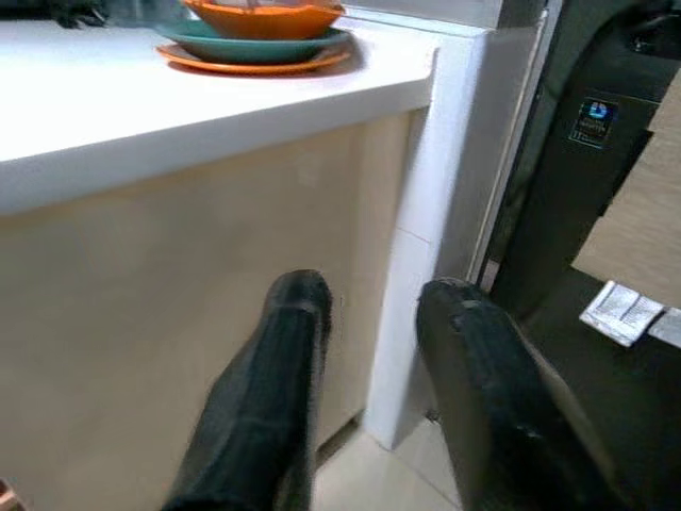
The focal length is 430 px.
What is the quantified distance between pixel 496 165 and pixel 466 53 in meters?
0.209

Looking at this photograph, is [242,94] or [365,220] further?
[365,220]

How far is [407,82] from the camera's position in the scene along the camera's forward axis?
0.506 m

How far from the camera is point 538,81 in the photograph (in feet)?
1.932

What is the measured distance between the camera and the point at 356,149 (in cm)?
52.0

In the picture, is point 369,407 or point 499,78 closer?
point 499,78

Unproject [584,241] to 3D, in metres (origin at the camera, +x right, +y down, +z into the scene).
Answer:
(0.353, -0.014, 0.624)

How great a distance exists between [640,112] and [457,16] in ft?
0.840

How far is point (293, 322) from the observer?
2.78 inches

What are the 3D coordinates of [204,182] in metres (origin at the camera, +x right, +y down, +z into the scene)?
(-0.121, -0.060, 0.382)

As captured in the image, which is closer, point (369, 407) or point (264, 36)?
point (264, 36)

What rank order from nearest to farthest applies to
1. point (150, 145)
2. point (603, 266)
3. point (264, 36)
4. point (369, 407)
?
point (150, 145)
point (264, 36)
point (603, 266)
point (369, 407)

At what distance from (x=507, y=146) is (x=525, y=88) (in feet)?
0.272

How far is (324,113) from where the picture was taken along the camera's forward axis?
1.434 feet

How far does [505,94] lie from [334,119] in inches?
10.82

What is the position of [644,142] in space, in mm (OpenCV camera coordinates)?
(377, -135, 534)

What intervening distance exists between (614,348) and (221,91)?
656mm

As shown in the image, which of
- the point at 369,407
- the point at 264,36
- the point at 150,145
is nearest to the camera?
the point at 150,145

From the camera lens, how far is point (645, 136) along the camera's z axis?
532 mm

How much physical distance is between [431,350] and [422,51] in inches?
20.32

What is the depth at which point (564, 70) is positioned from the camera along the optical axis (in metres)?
0.577

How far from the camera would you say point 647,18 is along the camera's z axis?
1.693ft

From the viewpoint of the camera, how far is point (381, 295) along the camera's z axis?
735 millimetres
